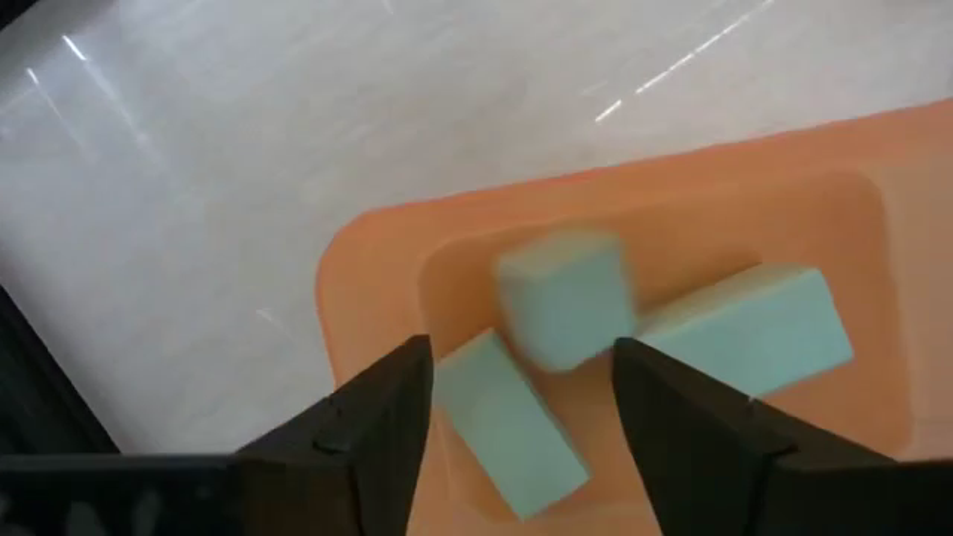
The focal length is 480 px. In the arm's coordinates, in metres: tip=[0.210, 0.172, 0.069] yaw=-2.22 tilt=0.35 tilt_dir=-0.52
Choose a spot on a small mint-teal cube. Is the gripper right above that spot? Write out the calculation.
Small mint-teal cube: pixel (568, 298)
Spot straight below the gripper: (520, 334)
Error right in the image ≈ 0.014 m
Error up in the image ≈ 0.012 m
Image right, in the arm's axes = (cos(yaw), sin(yaw)) = (cos(-2.22), sin(-2.22)) = (-0.605, -0.797)
Image up, in the arm's axes = (-sin(yaw), cos(yaw)) = (0.797, -0.605)
Move = error right · image right + error up · image up = 0.014 · (-0.605, -0.797) + 0.012 · (0.797, -0.605) = (0.001, -0.018) m
New position = tip + move = (0.210, 0.172) + (0.001, -0.018) = (0.211, 0.154) m
Length of the move = √(0.001² + (-0.018)²) = 0.018 m
Lined up (within 0.02 m)? 0.018 < 0.02, so yes
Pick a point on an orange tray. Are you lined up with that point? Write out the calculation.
Orange tray: pixel (825, 195)
Spot straight below the gripper: (520, 334)
Error right in the image ≈ 0.107 m
Error up in the image ≈ 0.045 m
Image right, in the arm's axes = (cos(yaw), sin(yaw)) = (cos(-2.22), sin(-2.22)) = (-0.605, -0.797)
Image up, in the arm's axes = (-sin(yaw), cos(yaw)) = (0.797, -0.605)
Move = error right · image right + error up · image up = 0.107 · (-0.605, -0.797) + 0.045 · (0.797, -0.605) = (-0.029, -0.113) m
New position = tip + move = (0.210, 0.172) + (-0.029, -0.113) = (0.181, 0.059) m
Length of the move = √((-0.029)² + (-0.113)²) = 0.117 m
Lined up (within 0.02 m)? 0.117 ≥ 0.02, so no
